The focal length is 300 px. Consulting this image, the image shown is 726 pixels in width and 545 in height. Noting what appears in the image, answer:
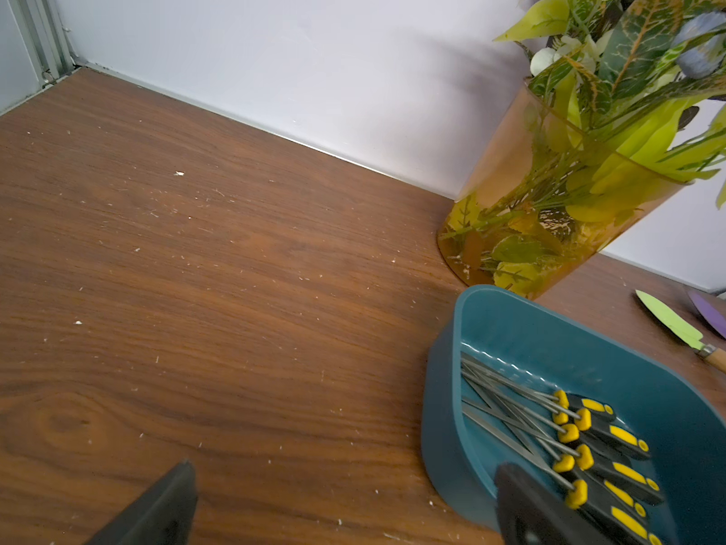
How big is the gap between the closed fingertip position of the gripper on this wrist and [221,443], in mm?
123

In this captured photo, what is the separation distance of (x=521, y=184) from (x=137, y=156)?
38.5 cm

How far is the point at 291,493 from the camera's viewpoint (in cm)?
17.2

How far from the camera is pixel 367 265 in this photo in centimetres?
32.3

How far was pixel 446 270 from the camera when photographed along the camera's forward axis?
1.202 feet

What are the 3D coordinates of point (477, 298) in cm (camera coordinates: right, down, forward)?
(9.1, 2.1, 25.3)

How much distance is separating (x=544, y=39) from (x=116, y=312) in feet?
1.406

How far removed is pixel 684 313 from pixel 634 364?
377mm

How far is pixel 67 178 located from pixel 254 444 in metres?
0.276

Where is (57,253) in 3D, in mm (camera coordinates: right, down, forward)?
(-228, -13, 213)

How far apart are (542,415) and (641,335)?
0.910 ft

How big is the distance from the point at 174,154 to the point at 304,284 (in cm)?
20.9

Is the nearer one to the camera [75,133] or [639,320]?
[75,133]

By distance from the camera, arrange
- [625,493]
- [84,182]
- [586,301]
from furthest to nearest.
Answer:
[586,301] > [84,182] > [625,493]

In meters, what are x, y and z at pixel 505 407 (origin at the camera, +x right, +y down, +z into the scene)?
(0.121, 0.109, 0.265)

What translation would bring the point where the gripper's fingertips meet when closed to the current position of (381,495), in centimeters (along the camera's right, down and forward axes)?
(1.8, 7.7, 9.8)

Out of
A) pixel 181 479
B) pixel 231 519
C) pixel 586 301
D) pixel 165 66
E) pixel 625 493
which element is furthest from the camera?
pixel 586 301

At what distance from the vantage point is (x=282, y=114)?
43.9cm

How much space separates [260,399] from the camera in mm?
200

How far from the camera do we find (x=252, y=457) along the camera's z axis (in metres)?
0.176

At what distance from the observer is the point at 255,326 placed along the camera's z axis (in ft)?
0.760

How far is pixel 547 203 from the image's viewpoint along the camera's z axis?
0.998ft

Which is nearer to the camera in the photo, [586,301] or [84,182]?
[84,182]

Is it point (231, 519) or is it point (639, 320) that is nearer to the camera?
point (231, 519)

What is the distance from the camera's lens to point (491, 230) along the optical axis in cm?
34.5

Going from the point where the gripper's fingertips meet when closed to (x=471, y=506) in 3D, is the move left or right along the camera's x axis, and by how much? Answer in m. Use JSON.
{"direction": "right", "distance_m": 0.070}

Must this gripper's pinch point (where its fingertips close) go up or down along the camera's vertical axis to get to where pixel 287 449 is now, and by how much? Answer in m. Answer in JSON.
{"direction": "down", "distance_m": 0.049}
